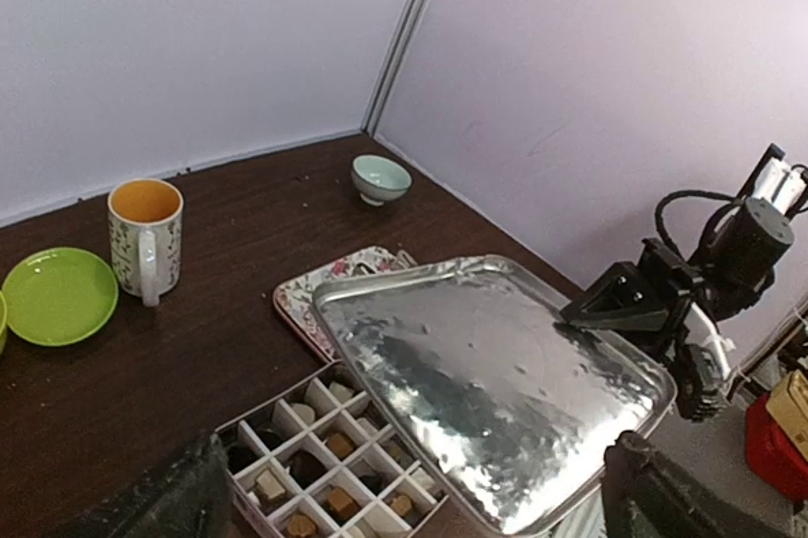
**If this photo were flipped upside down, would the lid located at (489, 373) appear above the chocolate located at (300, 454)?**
no

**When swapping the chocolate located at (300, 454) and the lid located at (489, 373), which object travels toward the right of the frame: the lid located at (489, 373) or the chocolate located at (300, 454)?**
the chocolate

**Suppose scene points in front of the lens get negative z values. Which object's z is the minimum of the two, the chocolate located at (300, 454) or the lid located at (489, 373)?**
the chocolate

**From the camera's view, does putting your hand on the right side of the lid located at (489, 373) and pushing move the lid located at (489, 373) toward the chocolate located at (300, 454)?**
yes

